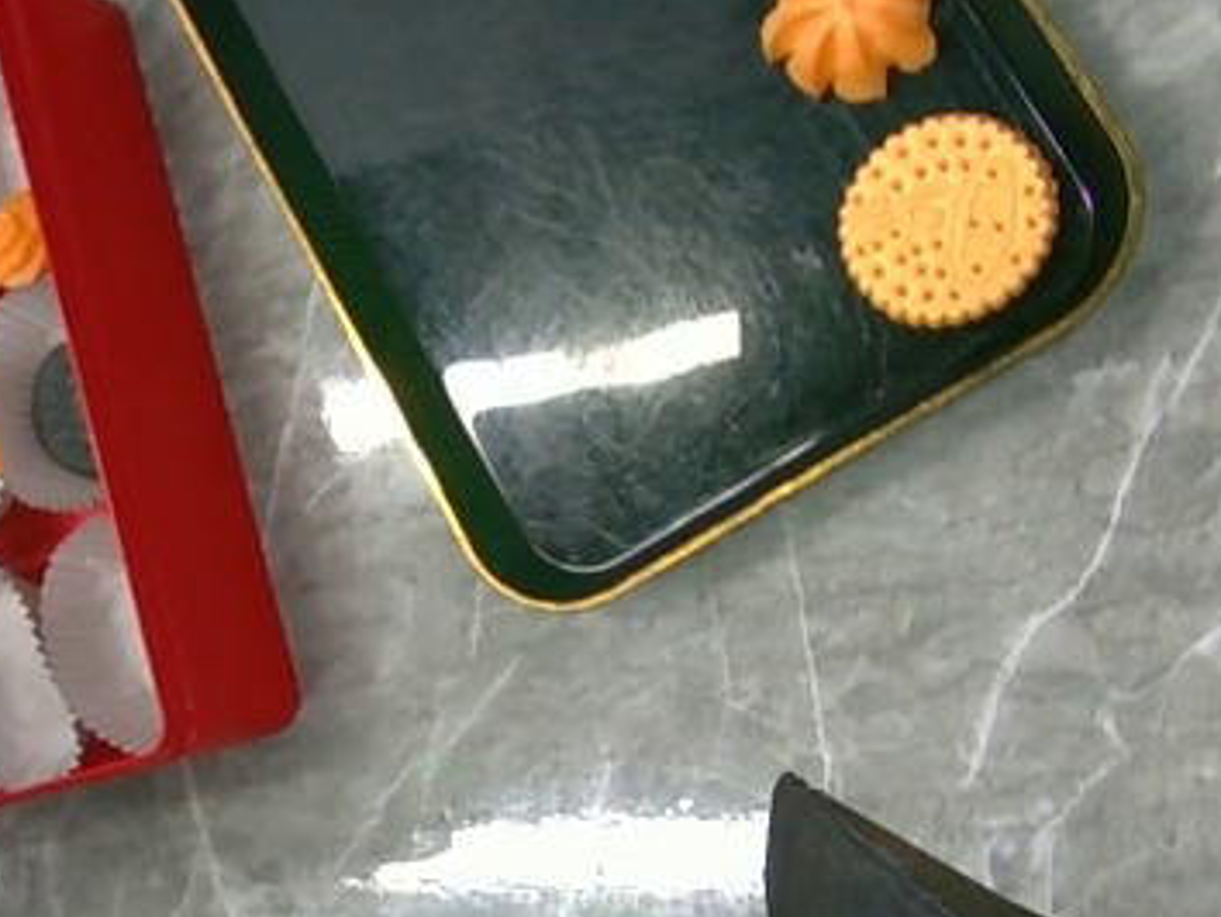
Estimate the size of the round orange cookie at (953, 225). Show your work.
Physical size ≈ 4.8 cm
Edge pixels: (877, 149), (1019, 291)
Size in the image = sqrt((1019 - 877)^2 + (291 - 149)^2) = 201 px
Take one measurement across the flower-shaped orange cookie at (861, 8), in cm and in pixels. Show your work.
Physical size ≈ 3.6 cm
Edge pixels: (776, 0), (931, 16)
Size in the image = sqrt((931 - 776)^2 + (16 - 0)^2) = 156 px
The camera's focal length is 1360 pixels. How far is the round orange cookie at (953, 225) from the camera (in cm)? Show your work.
Depth = focal length * physical size / size in the image = 1360 * 4.8 / 201 = 32.5 cm
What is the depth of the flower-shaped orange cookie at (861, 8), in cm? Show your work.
Depth = focal length * physical size / size in the image = 1360 * 3.6 / 156 = 31.4 cm
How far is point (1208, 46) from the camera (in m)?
0.301
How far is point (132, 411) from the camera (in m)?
0.388
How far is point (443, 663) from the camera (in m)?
0.403
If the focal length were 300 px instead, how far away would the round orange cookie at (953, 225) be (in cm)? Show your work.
Depth = focal length * physical size / size in the image = 300 * 4.8 / 201 = 7.2 cm
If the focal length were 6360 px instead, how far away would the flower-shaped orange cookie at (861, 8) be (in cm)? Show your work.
Depth = focal length * physical size / size in the image = 6360 * 3.6 / 156 = 146.8 cm
